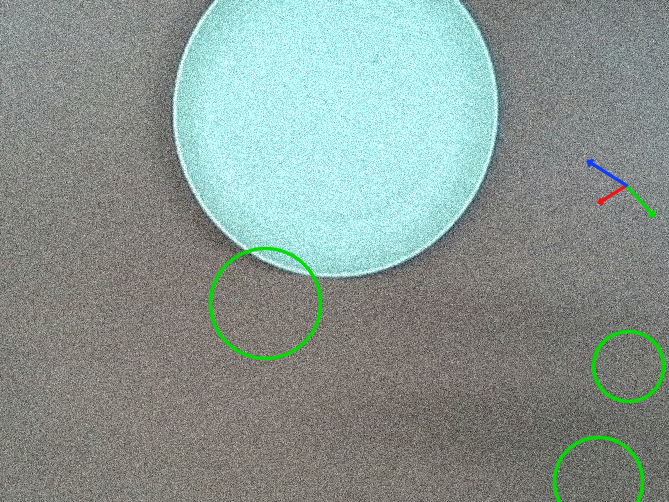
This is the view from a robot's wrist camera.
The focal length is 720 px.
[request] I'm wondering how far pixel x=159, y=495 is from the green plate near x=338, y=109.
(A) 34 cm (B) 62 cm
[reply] (A)
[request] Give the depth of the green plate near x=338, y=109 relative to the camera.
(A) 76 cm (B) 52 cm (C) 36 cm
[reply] (B)
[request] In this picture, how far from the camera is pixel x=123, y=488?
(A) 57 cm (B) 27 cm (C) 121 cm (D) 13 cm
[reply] (A)
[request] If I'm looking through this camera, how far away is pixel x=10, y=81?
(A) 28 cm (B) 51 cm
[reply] (B)
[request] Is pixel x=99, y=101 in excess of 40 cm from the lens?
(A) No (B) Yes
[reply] (B)
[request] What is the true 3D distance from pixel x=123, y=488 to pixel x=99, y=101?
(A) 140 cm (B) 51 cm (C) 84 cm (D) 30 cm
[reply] (D)
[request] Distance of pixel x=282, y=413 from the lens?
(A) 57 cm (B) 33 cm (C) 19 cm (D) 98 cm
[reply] (A)
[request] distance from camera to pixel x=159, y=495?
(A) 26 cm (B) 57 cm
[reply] (B)
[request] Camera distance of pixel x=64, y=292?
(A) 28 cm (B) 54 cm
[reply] (B)
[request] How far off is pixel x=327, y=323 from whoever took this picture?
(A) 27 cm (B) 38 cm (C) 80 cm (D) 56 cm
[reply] (D)
